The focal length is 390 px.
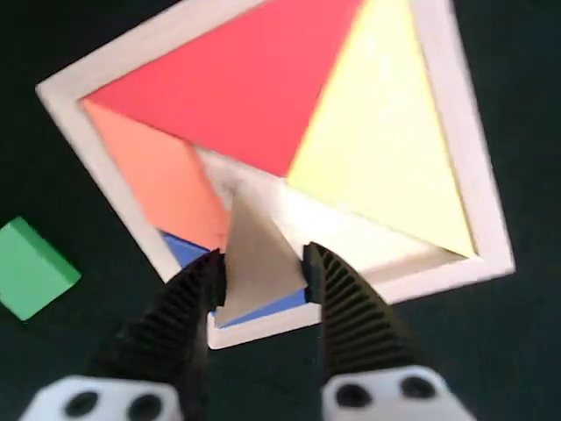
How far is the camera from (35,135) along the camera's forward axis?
141mm

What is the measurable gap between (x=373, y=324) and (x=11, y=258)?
0.146 meters

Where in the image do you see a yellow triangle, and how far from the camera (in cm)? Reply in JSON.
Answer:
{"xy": [377, 149], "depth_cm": 12.8}

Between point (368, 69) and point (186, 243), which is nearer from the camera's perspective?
point (368, 69)

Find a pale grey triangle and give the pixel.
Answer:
(247, 241)

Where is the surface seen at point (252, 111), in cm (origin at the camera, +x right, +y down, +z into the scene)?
(-1.2, -3.1, 12.6)

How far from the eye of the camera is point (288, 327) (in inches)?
6.49

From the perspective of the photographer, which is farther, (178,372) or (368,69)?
(368,69)

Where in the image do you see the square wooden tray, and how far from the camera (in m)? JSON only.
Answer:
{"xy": [458, 105], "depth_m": 0.121}

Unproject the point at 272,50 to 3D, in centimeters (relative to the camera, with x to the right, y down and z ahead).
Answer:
(-0.5, -4.8, 11.8)

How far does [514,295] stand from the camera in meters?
0.152

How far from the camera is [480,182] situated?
0.131 metres

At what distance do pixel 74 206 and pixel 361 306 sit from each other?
117 millimetres

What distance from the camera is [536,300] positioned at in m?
0.152

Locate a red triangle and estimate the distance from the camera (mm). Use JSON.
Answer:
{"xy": [237, 88], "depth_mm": 123}

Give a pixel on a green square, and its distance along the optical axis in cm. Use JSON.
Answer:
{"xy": [31, 267], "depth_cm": 15.9}

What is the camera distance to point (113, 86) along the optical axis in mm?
127

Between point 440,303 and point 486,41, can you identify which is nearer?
point 486,41

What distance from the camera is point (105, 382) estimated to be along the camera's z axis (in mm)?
76

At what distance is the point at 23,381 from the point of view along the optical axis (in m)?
0.203

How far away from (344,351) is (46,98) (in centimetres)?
12.3

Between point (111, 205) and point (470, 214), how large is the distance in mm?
131
